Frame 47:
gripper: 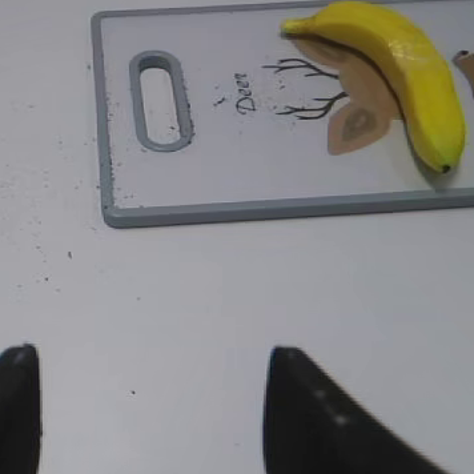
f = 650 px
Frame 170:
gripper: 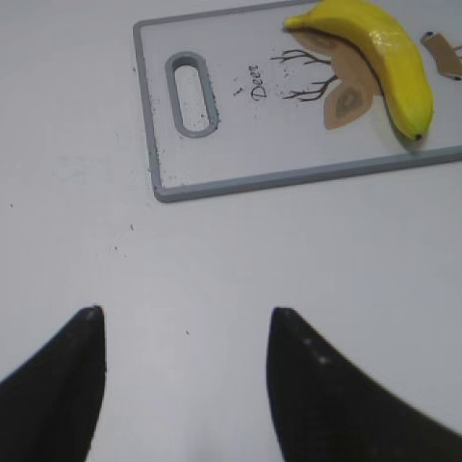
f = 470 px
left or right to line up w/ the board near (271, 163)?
Should be right.
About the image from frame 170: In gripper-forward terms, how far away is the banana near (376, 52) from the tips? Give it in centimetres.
34.6 centimeters or so.
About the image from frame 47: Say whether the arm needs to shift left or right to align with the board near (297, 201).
right
